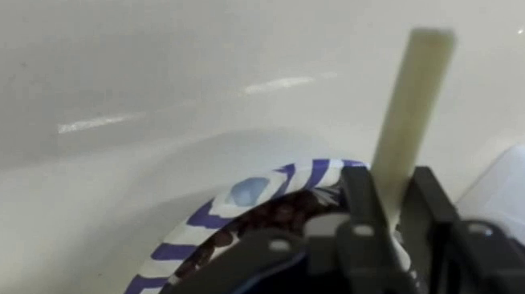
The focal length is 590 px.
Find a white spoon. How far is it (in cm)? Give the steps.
Position in the image: (414, 103)
Edges: (384, 117), (426, 130)
Span in pixels = sqrt((426 - 384)^2 + (130 - 117)^2) = 44 px
Real span: about 1.1 cm
Distance from the camera = focal length * real span / span in pixels = 590 * 1.1 / 44 = 14.8 cm
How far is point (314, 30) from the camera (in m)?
0.23
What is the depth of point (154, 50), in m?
0.20
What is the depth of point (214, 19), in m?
0.21
